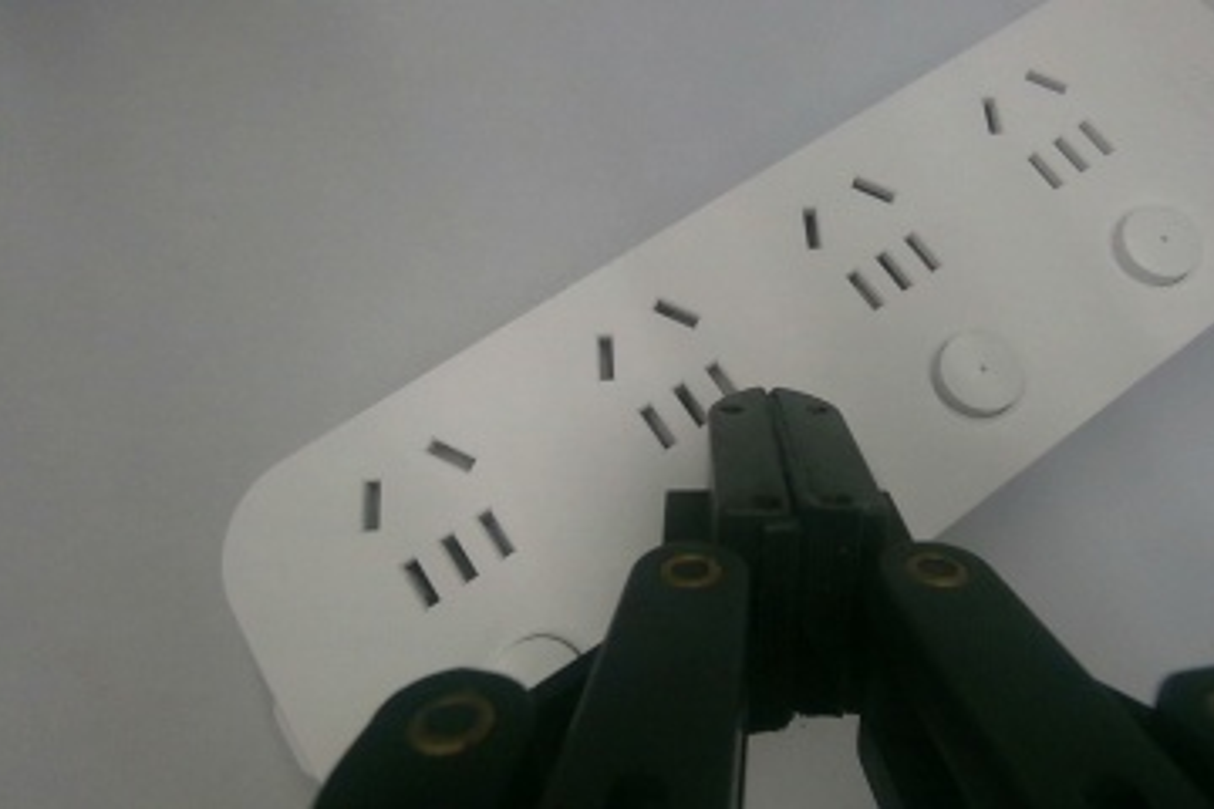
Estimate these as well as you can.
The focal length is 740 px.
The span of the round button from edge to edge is 1.4 centimeters.
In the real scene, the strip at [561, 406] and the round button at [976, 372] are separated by 6.7 centimeters, point to point.
